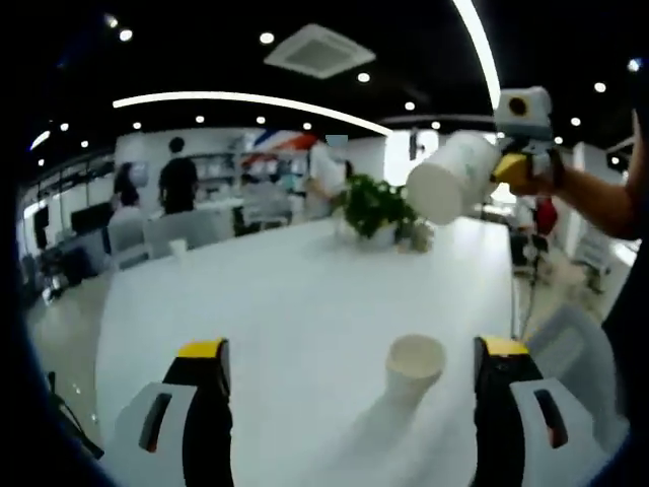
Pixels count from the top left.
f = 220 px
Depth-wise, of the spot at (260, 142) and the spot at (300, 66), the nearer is the spot at (300, 66).
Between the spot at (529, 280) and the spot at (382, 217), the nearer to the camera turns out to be the spot at (382, 217).
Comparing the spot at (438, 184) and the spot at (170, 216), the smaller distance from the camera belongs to the spot at (438, 184).
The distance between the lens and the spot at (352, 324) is forty-four centimetres.
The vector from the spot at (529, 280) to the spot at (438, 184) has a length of three hundred nineteen centimetres.
